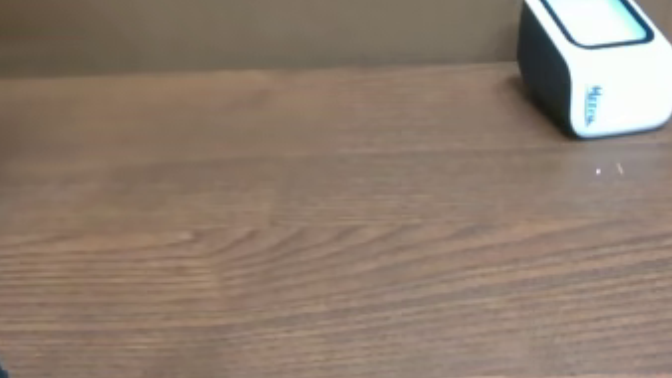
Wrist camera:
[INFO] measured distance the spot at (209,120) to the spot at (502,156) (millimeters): 237
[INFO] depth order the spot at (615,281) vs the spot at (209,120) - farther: spot at (209,120)
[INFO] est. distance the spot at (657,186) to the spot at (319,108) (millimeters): 266
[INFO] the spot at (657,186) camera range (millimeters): 432
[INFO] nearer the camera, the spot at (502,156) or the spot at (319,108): spot at (502,156)
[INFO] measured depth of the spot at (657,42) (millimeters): 478
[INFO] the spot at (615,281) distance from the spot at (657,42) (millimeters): 219
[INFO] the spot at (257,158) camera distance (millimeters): 480
